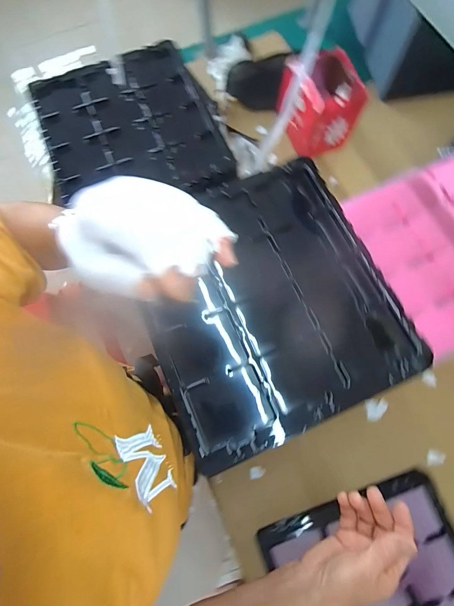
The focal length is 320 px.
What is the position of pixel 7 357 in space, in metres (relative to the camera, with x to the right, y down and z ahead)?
(-0.162, 0.040, 0.235)

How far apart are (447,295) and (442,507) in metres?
0.370

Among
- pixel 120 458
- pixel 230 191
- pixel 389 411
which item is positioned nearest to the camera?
pixel 120 458

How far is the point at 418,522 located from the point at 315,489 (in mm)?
184

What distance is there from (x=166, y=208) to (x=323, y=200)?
13.59 inches

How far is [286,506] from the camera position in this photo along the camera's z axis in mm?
570

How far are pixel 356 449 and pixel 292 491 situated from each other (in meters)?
0.140

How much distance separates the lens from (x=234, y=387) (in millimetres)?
415

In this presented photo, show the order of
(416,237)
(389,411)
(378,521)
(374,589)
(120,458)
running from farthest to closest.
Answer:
(389,411)
(416,237)
(378,521)
(374,589)
(120,458)

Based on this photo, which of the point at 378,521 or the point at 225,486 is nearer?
the point at 378,521

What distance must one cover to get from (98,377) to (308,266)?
1.050ft

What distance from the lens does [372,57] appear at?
0.998 meters

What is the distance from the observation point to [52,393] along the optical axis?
0.248 metres

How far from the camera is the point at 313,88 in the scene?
2.240ft

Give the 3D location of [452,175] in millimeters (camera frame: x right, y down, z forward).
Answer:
(441, -250, 621)

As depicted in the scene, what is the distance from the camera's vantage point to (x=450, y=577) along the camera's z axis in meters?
0.527

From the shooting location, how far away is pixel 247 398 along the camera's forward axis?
0.410 meters

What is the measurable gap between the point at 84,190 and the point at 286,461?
58.5cm

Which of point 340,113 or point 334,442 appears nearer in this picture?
point 334,442

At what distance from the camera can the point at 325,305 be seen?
17.97 inches

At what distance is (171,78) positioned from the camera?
0.668 metres

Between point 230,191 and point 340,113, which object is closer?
point 230,191

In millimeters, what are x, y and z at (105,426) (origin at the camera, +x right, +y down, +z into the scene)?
(-106, 108, 277)
